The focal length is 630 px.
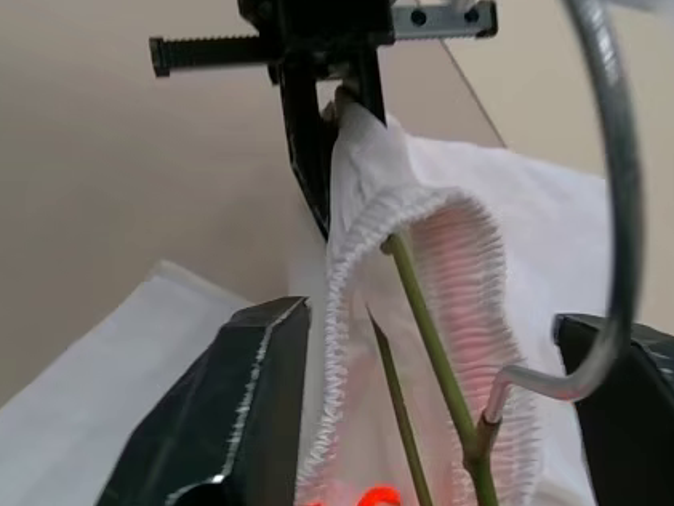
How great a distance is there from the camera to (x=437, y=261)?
0.579 feet

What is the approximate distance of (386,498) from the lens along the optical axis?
9.03 inches

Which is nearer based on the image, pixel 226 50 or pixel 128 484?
pixel 128 484

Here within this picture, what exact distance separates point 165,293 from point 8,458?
3.40 inches

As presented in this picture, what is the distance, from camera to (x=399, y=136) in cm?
21.3

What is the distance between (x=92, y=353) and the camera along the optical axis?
0.245 metres

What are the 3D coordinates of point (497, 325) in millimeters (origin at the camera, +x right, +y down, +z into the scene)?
(42, 19, 163)

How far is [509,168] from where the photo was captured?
41.4 centimetres

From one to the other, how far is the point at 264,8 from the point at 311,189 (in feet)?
0.218

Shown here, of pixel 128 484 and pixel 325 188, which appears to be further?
pixel 325 188

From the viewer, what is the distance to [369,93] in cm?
23.7

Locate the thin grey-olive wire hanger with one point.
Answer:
[623,170]

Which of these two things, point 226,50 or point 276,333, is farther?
point 226,50

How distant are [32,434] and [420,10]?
200 millimetres

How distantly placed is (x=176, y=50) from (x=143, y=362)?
0.115m

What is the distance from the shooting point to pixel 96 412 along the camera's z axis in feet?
0.754

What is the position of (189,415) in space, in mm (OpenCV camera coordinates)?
(-15, 17, 65)

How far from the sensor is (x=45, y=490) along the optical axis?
0.208 meters
